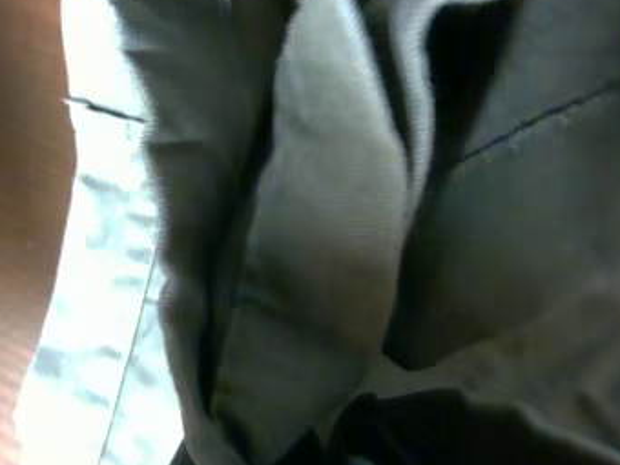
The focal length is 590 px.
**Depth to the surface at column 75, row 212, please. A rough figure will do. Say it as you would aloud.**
Twenty-one centimetres

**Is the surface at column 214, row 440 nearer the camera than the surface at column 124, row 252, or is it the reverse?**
The surface at column 214, row 440

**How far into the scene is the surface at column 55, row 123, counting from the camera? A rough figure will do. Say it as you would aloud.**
Twenty-one centimetres

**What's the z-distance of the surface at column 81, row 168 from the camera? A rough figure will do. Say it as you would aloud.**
Twenty-one centimetres

